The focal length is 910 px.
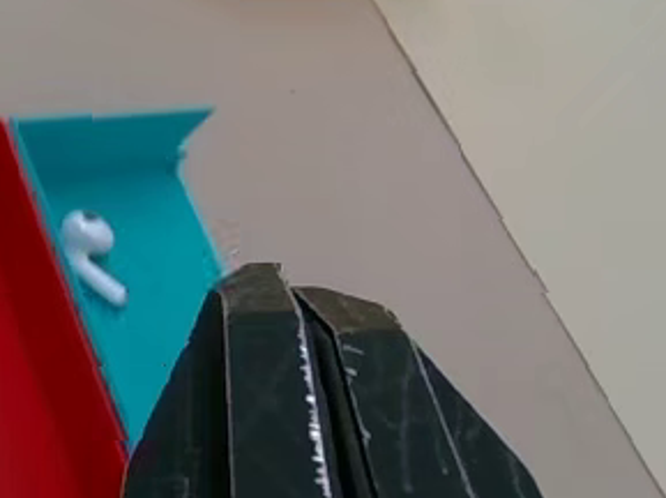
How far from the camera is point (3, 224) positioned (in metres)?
0.243

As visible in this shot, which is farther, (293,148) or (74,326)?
(293,148)

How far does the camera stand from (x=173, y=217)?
0.291m

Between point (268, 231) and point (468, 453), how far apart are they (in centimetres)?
25.7

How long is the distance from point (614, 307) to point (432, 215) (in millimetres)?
102

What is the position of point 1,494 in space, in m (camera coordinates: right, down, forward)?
(-0.082, 0.061, 0.217)

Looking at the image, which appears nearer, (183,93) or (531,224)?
(183,93)

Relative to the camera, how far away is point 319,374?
2.88 inches

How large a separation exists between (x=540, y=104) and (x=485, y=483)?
0.447m

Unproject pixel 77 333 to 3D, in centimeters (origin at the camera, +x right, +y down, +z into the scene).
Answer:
(-6.4, 2.1, 22.5)

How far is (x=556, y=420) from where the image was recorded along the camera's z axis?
0.361 m

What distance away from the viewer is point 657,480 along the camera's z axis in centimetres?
37.6

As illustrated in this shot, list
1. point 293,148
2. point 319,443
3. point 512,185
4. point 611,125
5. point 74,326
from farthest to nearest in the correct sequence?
point 611,125 > point 512,185 > point 293,148 > point 74,326 > point 319,443

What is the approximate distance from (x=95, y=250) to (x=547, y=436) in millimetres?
187

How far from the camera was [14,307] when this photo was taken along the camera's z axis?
242 mm

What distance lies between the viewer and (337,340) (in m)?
0.076

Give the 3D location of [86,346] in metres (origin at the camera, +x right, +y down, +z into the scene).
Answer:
(-0.062, 0.024, 0.224)

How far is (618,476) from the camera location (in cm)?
36.3

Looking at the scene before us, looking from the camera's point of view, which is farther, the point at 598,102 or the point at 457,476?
the point at 598,102

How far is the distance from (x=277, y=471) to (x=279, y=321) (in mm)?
17

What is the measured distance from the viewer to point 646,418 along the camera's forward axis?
396 millimetres

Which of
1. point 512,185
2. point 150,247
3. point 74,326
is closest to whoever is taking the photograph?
point 74,326

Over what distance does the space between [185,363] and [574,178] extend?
422mm
